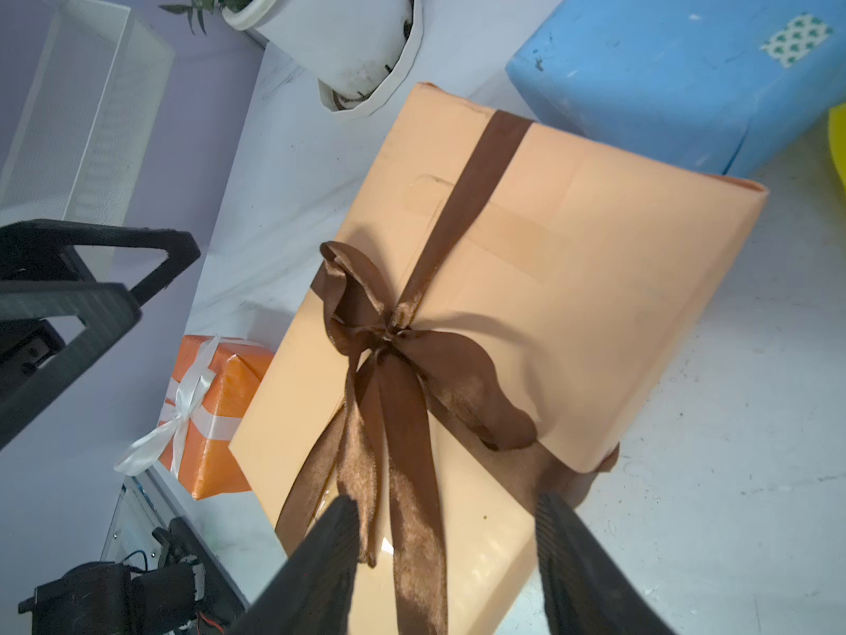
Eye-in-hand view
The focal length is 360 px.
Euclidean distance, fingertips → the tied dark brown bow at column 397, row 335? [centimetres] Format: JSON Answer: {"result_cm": 7.8}
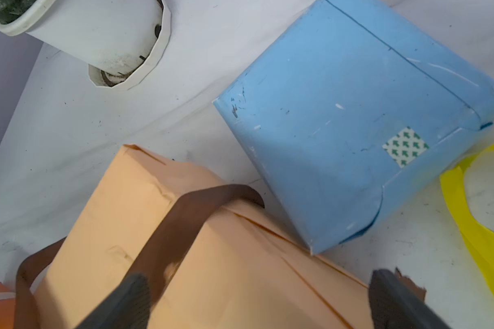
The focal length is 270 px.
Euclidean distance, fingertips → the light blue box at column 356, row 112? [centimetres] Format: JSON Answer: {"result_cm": 11.5}
